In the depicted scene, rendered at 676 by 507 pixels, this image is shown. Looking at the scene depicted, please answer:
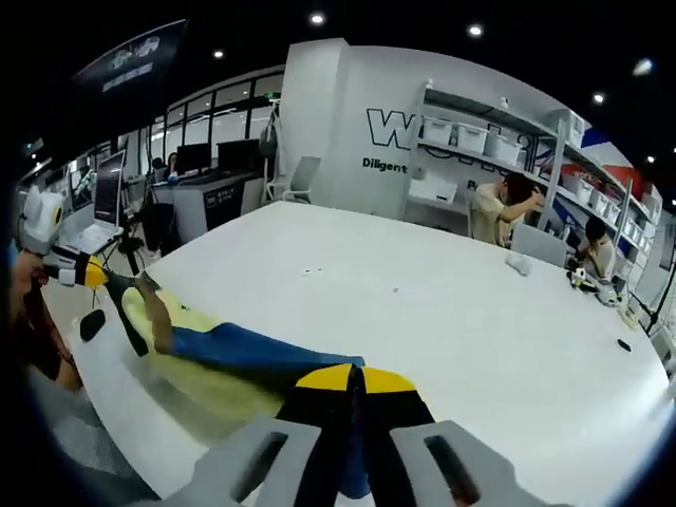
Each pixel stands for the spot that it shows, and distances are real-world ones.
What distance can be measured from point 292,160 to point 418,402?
269.5 cm

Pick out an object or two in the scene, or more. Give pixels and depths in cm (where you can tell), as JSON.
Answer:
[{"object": "chair", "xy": [301, 177], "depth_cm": 216.6}, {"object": "garment", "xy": [227, 353]}]

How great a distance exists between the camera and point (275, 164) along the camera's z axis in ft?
7.67

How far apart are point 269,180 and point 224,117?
2114 millimetres

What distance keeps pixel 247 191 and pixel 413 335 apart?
2.48m

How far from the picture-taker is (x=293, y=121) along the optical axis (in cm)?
214.7

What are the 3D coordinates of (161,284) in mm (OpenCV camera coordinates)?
(-494, 53, 425)

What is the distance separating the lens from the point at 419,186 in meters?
1.93

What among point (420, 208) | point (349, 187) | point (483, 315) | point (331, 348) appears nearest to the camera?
point (331, 348)

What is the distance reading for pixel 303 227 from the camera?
836 mm

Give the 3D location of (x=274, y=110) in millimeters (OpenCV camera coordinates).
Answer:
(-879, -1775, 2009)

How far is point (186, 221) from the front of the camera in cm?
185.8

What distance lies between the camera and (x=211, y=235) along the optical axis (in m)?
0.71

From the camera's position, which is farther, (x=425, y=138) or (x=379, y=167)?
(x=379, y=167)

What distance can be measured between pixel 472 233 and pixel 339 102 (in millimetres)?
2080

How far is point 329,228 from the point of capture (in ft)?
2.81

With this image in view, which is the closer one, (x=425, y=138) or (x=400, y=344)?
(x=400, y=344)

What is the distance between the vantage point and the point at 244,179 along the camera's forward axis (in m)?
2.17
